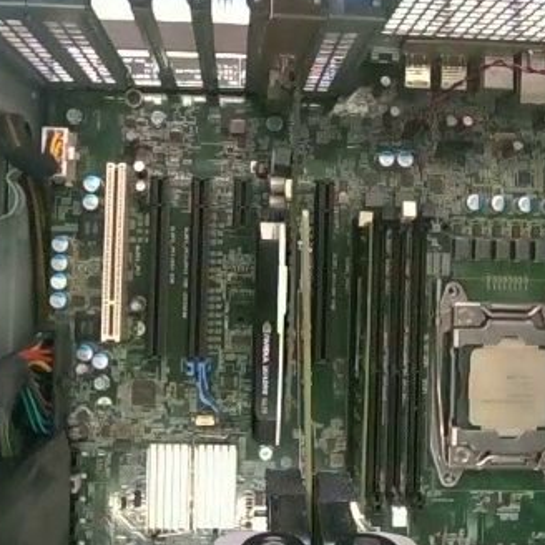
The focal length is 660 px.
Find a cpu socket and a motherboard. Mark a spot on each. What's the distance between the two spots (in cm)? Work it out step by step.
Cpu socket: pixel (505, 368), depth ≈ 32.7 cm
Motherboard: pixel (402, 284), depth ≈ 33.1 cm
Gap in the image plane ≈ 6.5 cm
Depth gap = 33.1 - 32.7 = 0.4 cm
Total distance = sqrt(gap in the image plane^2 + depth gap^2) = sqrt(6.5^2 + 0.4^2) = 6.5 cm
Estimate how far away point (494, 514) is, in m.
0.33
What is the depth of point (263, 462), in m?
0.33
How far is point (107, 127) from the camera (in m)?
0.33
